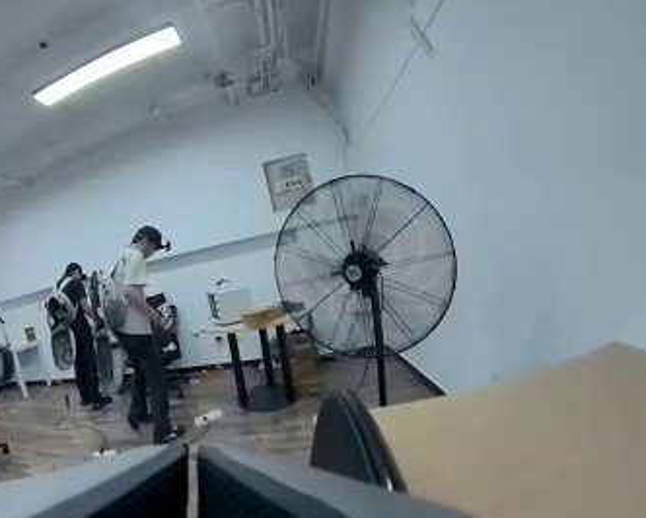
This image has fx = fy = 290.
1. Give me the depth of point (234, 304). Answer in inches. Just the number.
85.4
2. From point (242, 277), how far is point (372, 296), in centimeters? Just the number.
223.7
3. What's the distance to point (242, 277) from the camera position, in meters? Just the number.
3.342
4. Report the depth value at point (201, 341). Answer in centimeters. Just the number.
324.2
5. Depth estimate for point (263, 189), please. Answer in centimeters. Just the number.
333.0
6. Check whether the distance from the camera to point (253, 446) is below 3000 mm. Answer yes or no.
Yes
